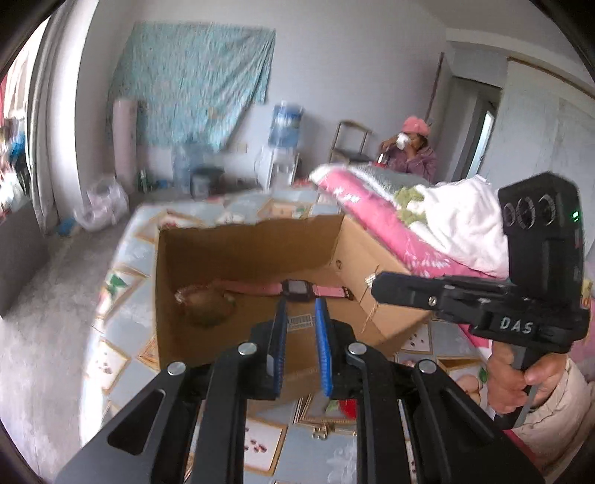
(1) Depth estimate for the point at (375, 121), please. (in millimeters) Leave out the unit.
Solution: 1937
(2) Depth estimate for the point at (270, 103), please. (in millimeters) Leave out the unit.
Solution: 1586
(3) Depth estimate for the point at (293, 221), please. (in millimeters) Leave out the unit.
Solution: 336
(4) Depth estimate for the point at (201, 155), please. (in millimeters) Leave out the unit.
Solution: 1578
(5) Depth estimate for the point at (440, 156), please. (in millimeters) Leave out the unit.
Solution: 2470
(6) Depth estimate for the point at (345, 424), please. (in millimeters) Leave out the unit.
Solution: 200
